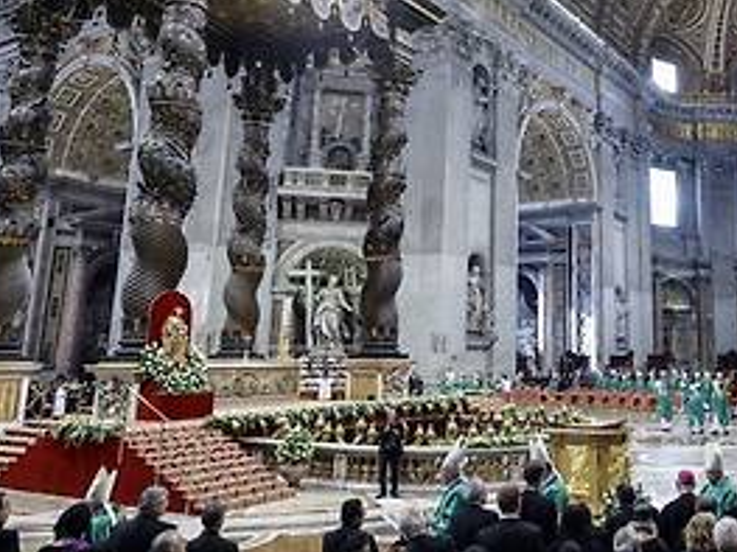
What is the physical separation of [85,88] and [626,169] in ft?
55.4

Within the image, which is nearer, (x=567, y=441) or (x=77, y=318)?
(x=567, y=441)

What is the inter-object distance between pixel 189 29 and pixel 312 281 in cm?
1089

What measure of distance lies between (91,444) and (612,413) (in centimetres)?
1372

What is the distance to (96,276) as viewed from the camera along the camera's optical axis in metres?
23.9

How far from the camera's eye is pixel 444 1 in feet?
65.8

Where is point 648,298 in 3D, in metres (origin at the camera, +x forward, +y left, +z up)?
(26.60, -10.07, -0.86)

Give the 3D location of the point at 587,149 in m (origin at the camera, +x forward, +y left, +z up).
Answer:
(25.17, -7.42, 4.27)

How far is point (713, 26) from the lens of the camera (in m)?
29.4

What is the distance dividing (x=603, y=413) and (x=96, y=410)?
1303cm

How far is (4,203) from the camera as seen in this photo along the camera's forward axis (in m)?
10.7

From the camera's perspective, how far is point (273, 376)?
12.9 meters

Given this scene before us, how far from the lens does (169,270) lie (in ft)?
31.5

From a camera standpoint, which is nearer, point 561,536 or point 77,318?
point 561,536

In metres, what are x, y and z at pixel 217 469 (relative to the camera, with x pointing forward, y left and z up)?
(9.06, 1.41, -1.95)

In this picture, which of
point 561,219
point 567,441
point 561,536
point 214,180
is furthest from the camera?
point 561,219

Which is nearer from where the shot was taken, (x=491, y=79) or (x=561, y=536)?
(x=561, y=536)

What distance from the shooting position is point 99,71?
20.9 metres

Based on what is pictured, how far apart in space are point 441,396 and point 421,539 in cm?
899

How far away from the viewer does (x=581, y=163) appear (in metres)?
25.3

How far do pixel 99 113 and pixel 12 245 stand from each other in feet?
39.9

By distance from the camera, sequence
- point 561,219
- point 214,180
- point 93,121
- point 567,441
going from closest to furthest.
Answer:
point 567,441
point 214,180
point 93,121
point 561,219

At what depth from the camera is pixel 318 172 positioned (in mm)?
19925
